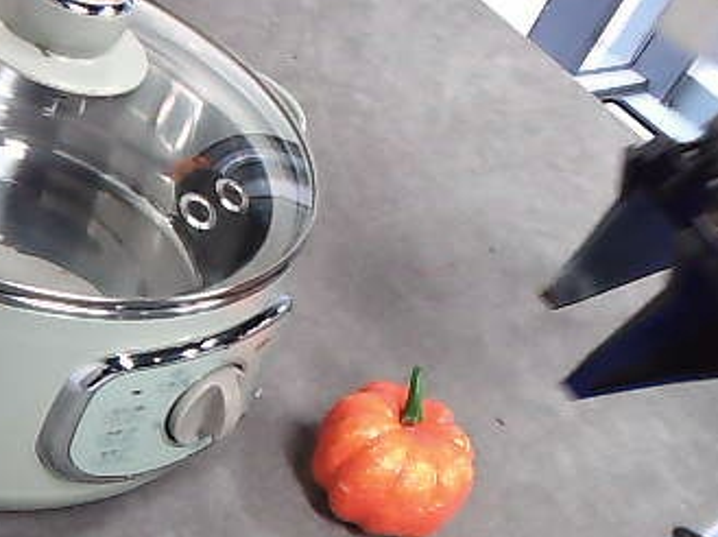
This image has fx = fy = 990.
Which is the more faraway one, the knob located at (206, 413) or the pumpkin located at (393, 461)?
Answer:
My answer is the pumpkin.
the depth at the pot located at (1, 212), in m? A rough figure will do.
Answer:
0.50 m or so.
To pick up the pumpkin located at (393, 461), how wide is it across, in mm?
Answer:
About 78 mm, judging by the image.
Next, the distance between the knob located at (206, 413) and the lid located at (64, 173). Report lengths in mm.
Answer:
Somewhere around 161 mm.
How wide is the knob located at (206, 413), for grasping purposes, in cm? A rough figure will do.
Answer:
I'd say 4 cm.
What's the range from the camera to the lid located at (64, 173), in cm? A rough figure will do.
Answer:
Approximately 48 cm.
